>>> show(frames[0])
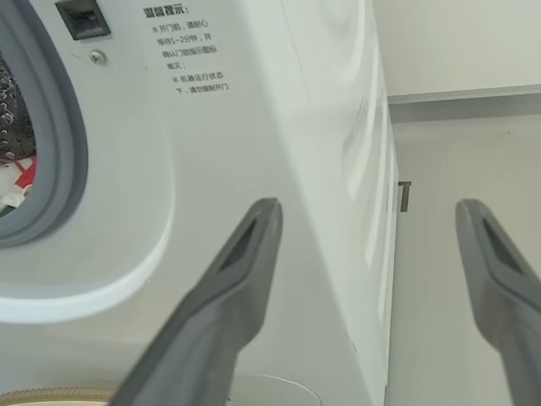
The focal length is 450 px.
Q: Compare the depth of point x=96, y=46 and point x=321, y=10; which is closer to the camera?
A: Point x=96, y=46 is nearer the lens.
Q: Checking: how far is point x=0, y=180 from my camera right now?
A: It's 46.8 centimeters away.
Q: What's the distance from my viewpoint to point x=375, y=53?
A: 68.2 centimeters.
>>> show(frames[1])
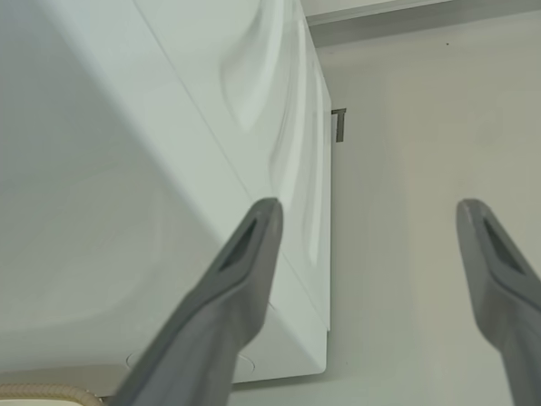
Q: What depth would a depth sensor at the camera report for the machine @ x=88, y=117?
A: Roughly 21.8 centimeters.
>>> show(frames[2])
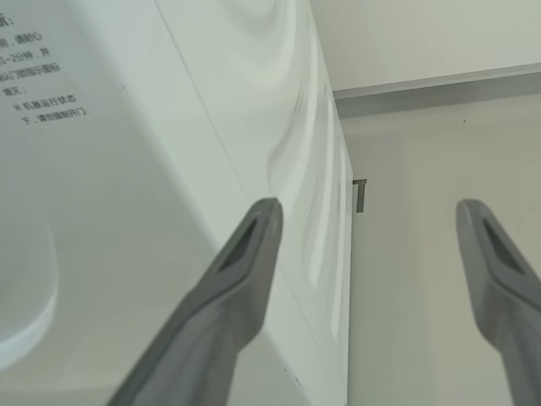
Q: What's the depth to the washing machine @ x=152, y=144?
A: Around 21.7 centimeters.
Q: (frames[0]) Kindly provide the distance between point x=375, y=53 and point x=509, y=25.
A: That's roughly 30.6 centimeters.
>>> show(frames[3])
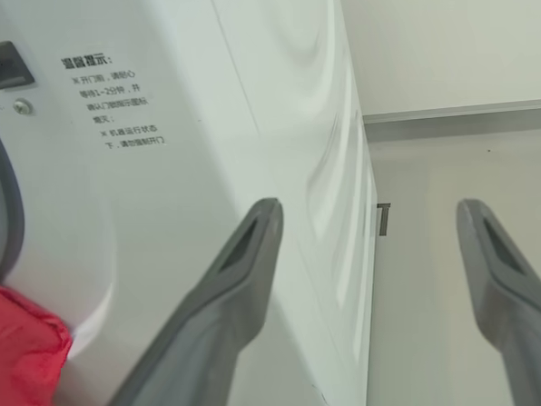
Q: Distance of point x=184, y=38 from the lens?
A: Approximately 20.8 centimeters.
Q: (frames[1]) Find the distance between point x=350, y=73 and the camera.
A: Roughly 86.5 centimeters.
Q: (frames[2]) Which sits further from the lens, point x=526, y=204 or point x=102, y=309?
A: point x=526, y=204
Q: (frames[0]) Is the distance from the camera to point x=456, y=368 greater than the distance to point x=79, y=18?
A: yep
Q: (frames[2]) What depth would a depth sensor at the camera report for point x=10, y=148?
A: It's about 22.6 centimeters away.
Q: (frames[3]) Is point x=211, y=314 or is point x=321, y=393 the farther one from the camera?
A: Point x=321, y=393, I'd say.
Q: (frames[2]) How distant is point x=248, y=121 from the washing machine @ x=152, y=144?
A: Straight line: 12.3 centimeters.
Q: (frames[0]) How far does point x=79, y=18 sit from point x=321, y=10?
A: Just about 18.0 centimeters.
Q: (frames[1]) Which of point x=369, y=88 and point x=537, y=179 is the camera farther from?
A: My answer is point x=369, y=88.
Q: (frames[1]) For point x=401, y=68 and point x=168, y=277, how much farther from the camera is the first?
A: It's 50.3 centimeters farther away.
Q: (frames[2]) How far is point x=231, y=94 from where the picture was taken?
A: It's about 30.9 centimeters away.
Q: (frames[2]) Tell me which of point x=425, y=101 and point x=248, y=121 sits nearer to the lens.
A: Should be point x=248, y=121.
